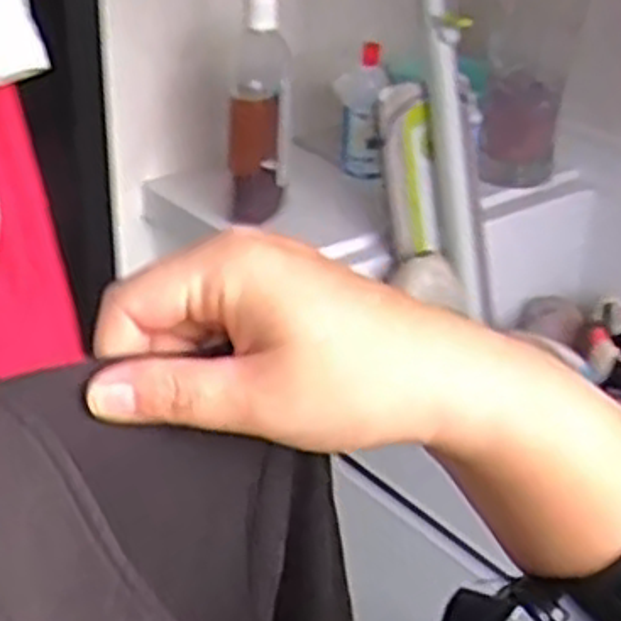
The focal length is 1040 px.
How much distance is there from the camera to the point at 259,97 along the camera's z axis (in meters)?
1.292

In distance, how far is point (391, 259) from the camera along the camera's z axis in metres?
1.344

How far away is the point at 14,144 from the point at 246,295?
54.9 centimetres

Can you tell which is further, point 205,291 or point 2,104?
point 2,104

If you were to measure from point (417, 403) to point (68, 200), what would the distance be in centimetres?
120.5

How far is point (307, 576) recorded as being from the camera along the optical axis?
0.403 meters

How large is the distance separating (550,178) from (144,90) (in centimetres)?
61.7

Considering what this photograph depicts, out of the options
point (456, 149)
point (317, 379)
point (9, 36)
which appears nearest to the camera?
point (317, 379)

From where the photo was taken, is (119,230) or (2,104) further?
(119,230)

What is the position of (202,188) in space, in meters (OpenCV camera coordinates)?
(-0.155, -0.171, 1.495)

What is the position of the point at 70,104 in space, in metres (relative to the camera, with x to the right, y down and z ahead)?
(-0.314, -0.268, 1.376)

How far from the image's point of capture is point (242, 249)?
318 mm

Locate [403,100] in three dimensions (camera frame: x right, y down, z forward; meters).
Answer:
(0.111, -0.250, 1.297)

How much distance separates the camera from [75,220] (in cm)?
146.0

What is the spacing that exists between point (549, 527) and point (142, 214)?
4.046 feet

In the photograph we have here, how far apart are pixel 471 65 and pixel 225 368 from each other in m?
1.289

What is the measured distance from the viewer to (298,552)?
39.4 centimetres

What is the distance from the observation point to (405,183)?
131.6cm

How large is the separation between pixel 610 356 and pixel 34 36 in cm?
85.7

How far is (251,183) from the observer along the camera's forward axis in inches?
53.21

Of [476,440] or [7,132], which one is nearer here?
[476,440]

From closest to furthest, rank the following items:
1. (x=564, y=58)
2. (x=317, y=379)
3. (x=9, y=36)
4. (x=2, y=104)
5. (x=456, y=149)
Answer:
(x=317, y=379) → (x=9, y=36) → (x=2, y=104) → (x=456, y=149) → (x=564, y=58)

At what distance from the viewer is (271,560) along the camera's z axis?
15.20 inches
